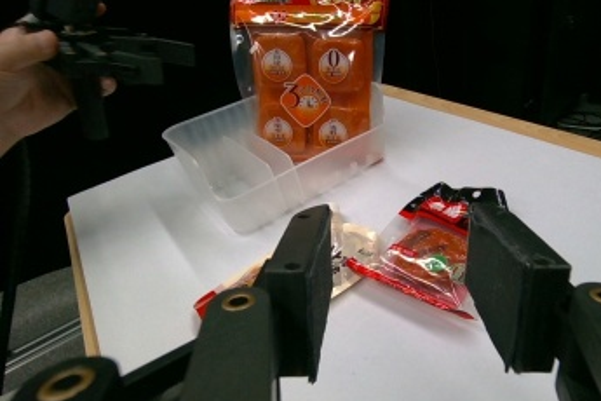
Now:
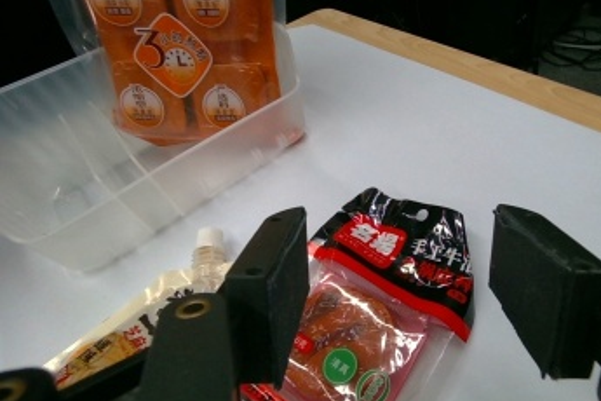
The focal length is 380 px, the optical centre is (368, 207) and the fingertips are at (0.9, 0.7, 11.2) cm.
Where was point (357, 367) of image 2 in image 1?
[447, 263]
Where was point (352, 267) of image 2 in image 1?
[435, 220]
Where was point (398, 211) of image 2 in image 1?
[459, 194]
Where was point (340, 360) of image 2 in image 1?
[437, 259]
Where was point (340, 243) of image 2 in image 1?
[424, 209]
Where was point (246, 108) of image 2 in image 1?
[348, 135]
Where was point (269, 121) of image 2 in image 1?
[362, 144]
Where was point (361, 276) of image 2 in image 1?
[441, 224]
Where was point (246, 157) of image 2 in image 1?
[346, 168]
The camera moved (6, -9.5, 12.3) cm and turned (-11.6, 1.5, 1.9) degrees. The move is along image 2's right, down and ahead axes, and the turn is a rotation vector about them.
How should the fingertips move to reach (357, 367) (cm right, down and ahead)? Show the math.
In image 1: (447, 263)
Lens distortion: small
Without the rotation = (447, 263) rotated by (11.6, -1.5, -1.9) degrees = (437, 183)
Shift in y = 183 - 367 = -184 px
Pixels from centre = 183 - 207 = -24 px
Depth = (focal length * move down - pixels from centre * move ahead) / shift = (380 * (-9.5) - (-24) * 12.3) / (-184) = (-3610 - (-295.2)) / (-184) = -3314.8 / (-184) = 18.0 cm
Right of the camera = (x - centre x) * depth / focal length = (357 - 368) * 18.0 / 380 = -0.5 cm
Down from the camera = (y - centre y) * depth / focal length = (367 - 207) * 18.0 / 380 = 7.6 cm
Offset = (right, down, depth) - fingertips = (-0.5, 7.6, 18.0) - (0.9, 0.7, 11.2) = (-1.4, 6.9, 6.8) cm
Between the fingers? no
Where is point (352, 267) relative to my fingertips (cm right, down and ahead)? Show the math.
In image 1: (435, 220)
Lens distortion: small
Without the rotation = (435, 220) rotated by (11.6, -1.5, -1.9) degrees = (425, 140)
Shift in y = 140 - 267 = -127 px
Pixels from centre = 140 - 207 = -67 px
Depth = (focal length * move down - pixels from centre * move ahead) / shift = (380 * (-9.5) - (-67) * 12.3) / (-127) = (-3610 - (-824.1)) / (-127) = -2785.9 / (-127) = 21.9 cm
Right of the camera = (x - centre x) * depth / focal length = (352 - 368) * 21.9 / 380 = -0.9 cm
Down from the camera = (y - centre y) * depth / focal length = (267 - 207) * 21.9 / 380 = 3.5 cm
Offset = (right, down, depth) - fingertips = (-0.9, 3.5, 21.9) - (0.9, 0.7, 11.2) = (-1.8, 2.8, 10.7) cm
Between the fingers? no
